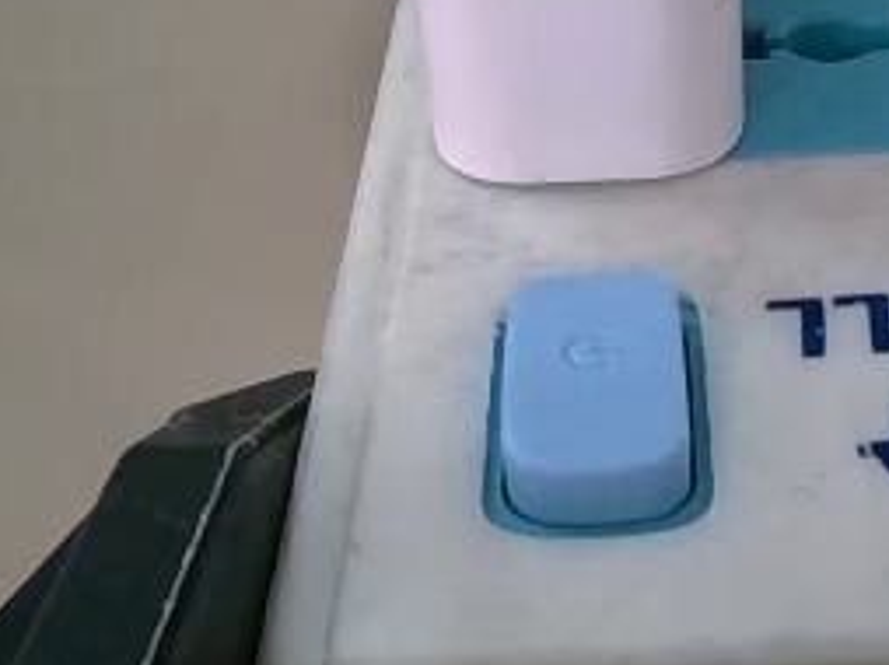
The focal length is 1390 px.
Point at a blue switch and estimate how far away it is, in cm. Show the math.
Position in the image: (593, 393)
Opposite edges: (500, 406), (689, 394)
Apparent span = sqrt((689 - 500)^2 + (406 - 394)^2) = 189 px
True span: about 1.0 cm
Distance = focal length * true span / apparent span = 1390 * 1.0 / 189 = 7.4 cm
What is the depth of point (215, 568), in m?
0.069
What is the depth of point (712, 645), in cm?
6.9
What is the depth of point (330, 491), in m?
0.077
